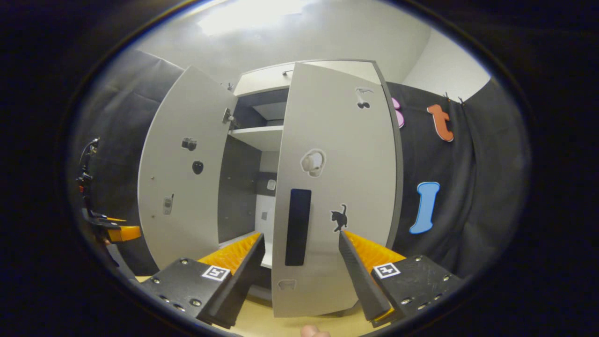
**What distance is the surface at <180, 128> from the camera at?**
25.5 centimeters.

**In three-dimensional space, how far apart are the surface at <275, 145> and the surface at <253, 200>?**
31.0 centimeters.

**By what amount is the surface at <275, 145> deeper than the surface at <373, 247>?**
48.8 centimeters.

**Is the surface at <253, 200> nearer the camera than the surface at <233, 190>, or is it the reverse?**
The surface at <233, 190>.

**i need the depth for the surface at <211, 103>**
33.4 centimeters.

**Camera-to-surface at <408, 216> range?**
64.0 centimeters.

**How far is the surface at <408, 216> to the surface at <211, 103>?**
104.8 centimeters.

